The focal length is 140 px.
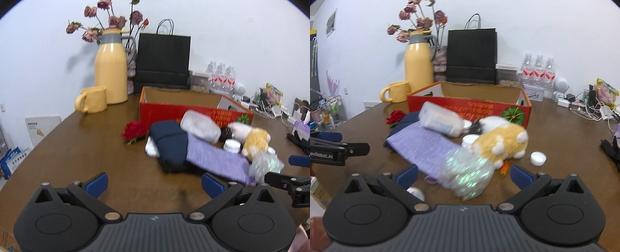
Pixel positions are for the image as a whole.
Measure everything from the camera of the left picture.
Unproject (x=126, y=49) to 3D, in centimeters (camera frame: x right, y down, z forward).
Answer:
(-13.9, -42.0, 56.8)

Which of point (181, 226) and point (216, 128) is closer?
point (181, 226)

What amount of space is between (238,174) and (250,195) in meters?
0.155

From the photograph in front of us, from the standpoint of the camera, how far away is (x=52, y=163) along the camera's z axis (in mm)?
227

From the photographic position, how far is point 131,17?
17.41 inches

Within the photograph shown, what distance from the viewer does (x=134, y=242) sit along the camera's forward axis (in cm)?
4.4

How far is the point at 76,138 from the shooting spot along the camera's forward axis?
0.313 meters

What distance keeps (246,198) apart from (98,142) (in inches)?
11.62

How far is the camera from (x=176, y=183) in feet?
0.707

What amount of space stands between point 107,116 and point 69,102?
575 mm

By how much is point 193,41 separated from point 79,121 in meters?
0.714

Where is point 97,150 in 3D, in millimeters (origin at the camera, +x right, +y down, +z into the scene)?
(-119, 20, 278)

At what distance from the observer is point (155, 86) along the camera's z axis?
2.222 ft

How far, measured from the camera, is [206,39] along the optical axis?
0.639 m

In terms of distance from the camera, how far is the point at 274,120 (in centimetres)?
58.3

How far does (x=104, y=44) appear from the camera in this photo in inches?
17.52

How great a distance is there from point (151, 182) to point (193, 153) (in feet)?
0.254

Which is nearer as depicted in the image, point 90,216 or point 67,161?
point 90,216

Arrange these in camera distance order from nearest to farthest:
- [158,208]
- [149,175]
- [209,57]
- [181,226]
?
[181,226]
[158,208]
[149,175]
[209,57]

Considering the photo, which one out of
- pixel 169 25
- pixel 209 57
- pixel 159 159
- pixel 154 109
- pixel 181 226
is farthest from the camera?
pixel 209 57

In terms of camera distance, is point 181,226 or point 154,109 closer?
point 181,226

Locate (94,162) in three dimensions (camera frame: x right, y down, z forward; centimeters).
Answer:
(-11.3, 4.0, 24.5)

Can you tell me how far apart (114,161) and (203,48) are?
2.550 ft
